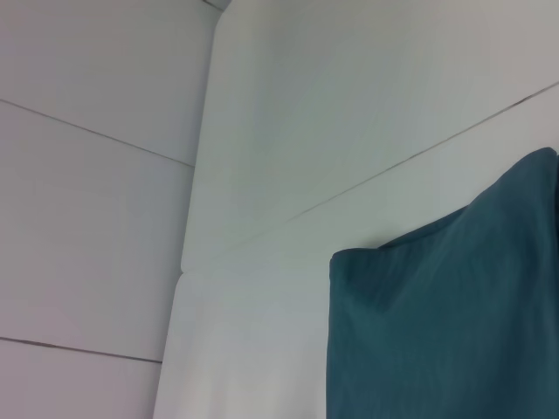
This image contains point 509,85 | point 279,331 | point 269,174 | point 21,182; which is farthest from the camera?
point 21,182

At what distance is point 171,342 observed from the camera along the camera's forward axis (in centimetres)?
90.0

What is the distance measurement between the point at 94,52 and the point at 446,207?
80.9 centimetres

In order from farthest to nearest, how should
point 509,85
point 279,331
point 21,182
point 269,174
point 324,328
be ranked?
1. point 21,182
2. point 269,174
3. point 279,331
4. point 324,328
5. point 509,85

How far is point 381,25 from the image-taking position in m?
0.605

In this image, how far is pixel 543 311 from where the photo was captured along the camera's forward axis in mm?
341

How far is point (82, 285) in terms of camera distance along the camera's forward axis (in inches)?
35.27

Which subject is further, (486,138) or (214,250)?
(214,250)

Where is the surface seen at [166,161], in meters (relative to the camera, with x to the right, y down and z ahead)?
(-0.230, -0.098, 1.031)

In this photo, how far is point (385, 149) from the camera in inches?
21.00

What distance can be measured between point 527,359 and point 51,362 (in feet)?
2.430

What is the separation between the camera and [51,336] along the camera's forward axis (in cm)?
85.4

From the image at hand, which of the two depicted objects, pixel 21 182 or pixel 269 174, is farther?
pixel 21 182

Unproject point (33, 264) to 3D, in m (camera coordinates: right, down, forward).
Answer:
(-0.407, 0.087, 0.866)

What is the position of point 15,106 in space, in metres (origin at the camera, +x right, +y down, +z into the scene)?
(-0.460, -0.180, 0.911)

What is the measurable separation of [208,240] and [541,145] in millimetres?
597

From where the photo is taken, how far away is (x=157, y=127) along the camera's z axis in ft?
3.407

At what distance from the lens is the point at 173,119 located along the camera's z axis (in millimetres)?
1060

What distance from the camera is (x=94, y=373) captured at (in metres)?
0.873

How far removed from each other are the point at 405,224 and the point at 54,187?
2.188 ft

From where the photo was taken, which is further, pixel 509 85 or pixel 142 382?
pixel 142 382

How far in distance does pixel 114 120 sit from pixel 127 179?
0.376 feet

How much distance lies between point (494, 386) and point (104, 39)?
3.081 feet
